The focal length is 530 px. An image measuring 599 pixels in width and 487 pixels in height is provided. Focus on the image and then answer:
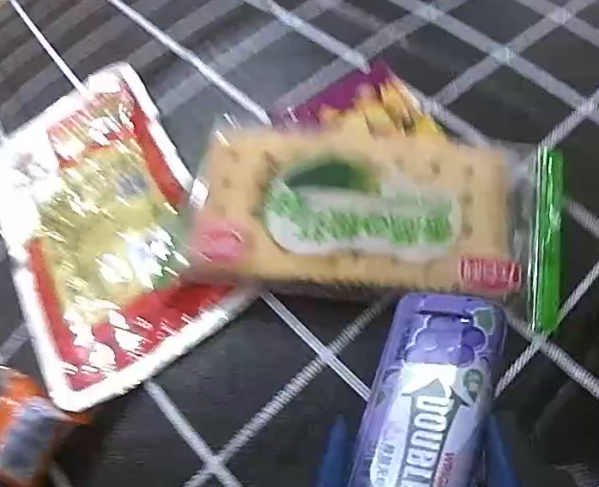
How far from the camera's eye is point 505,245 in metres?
0.152

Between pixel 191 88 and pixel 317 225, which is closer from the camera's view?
pixel 317 225

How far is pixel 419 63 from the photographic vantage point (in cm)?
21.8

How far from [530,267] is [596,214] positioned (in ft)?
0.133

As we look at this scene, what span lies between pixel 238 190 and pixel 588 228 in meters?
0.122

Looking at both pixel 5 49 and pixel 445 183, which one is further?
pixel 5 49

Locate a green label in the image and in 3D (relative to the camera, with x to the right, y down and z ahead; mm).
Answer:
[358,215], at (18, -9, 160)

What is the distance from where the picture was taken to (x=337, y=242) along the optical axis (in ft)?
0.517

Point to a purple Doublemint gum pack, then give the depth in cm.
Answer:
(416, 457), 10.1 cm

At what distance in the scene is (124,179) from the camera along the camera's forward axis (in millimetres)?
203

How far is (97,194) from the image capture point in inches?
7.94

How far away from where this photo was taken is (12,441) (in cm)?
14.3

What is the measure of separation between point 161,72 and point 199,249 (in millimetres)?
123

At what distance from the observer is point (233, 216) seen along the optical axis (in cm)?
16.6

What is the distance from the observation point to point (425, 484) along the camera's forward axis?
0.317ft

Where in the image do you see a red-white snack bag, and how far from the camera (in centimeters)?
(95, 235), 19.2 centimeters

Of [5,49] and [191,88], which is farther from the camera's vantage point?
[5,49]

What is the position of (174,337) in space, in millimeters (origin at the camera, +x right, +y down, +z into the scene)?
(-42, 30, 169)

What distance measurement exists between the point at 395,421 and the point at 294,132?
10.3cm

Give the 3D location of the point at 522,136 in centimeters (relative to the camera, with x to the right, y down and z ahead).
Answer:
(8.6, -4.3, 19.0)
